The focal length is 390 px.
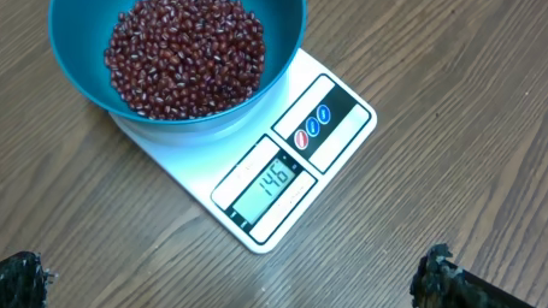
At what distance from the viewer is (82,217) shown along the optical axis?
0.301 meters

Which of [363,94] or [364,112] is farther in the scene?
[363,94]

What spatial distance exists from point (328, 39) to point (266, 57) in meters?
0.090

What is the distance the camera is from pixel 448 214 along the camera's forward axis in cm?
32.9

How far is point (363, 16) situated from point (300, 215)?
0.664 feet

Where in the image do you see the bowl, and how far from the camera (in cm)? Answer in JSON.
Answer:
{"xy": [78, 4], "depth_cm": 26.0}

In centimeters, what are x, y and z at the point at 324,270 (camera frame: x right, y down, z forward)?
(3.8, 8.9, 30.8)

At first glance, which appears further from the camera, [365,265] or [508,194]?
[508,194]

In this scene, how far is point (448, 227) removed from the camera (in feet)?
1.071

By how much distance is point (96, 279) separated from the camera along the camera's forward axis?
290mm

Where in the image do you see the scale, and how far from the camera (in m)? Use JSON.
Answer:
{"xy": [312, 124], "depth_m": 0.319}

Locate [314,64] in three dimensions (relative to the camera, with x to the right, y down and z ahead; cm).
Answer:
(3.4, -7.6, 33.2)

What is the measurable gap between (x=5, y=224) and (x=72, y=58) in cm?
15.2

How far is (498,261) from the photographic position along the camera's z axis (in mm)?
323

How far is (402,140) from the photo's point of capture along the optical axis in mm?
344

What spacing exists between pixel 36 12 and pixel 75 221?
20.9 centimetres

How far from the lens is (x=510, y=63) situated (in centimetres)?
37.4

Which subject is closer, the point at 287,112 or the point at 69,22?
the point at 69,22

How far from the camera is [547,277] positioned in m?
0.323
